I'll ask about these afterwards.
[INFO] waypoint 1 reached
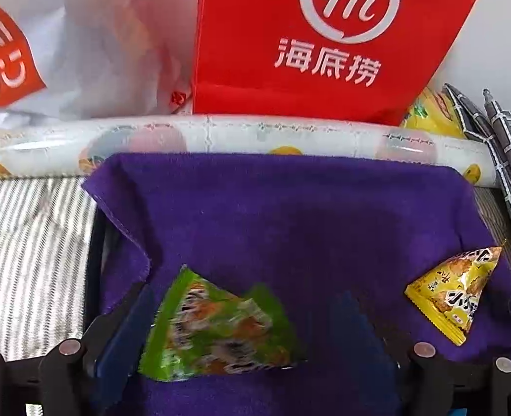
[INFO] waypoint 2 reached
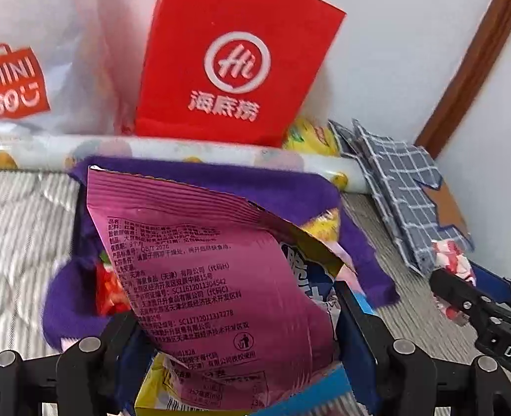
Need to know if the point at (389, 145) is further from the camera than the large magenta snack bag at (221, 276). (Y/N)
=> Y.
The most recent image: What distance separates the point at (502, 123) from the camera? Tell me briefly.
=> Approximately 52 cm.
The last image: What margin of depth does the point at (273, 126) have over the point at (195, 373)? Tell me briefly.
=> Around 36 cm, I think.
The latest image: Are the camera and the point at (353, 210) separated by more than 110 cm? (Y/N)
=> N.
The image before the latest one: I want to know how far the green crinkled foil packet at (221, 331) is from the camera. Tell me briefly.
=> That's 13 cm.
